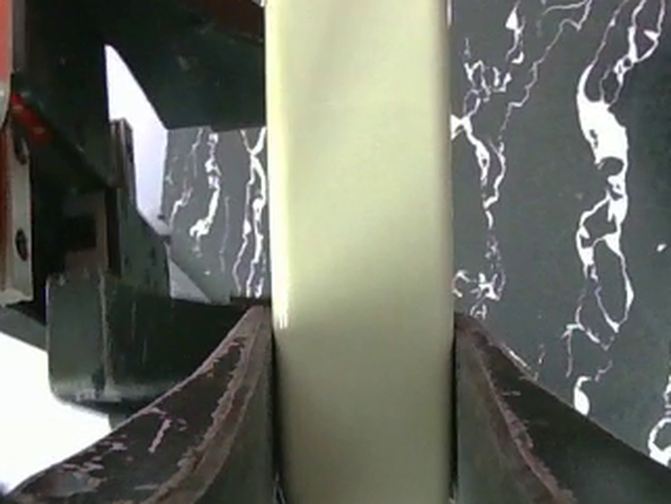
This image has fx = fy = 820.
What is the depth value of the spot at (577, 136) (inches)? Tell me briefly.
The spot at (577, 136) appears at a camera distance of 10.9 inches.
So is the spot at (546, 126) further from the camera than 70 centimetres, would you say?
No.
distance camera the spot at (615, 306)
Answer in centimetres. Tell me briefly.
The estimated depth of the spot at (615, 306) from the camera is 27.3 centimetres.
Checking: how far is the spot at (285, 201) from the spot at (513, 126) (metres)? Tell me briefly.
The spot at (513, 126) lies at a distance from the spot at (285, 201) of about 0.201 metres.
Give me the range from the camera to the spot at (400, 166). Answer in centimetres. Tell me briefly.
Relative to the camera, the spot at (400, 166) sits at a depth of 11.7 centimetres.
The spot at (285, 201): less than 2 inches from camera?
No.
